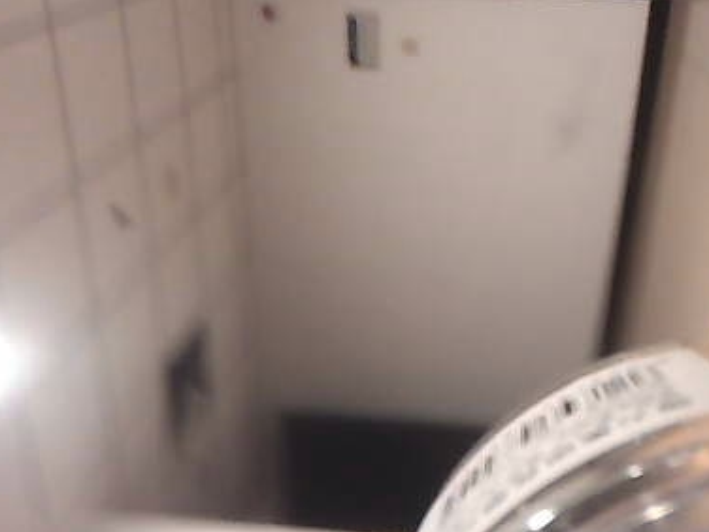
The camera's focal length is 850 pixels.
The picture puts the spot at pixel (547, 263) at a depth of 3.84 m.
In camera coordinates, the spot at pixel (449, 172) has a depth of 3.65 m.
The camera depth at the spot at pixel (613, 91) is 3.61 m.
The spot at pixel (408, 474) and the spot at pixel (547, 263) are 1.25 m apart.
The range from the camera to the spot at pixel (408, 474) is 4.17 m.
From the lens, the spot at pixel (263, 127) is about 3.50 m away.
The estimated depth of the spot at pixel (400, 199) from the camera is 3.66 m.
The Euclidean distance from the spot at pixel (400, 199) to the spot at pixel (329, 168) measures 0.33 m.
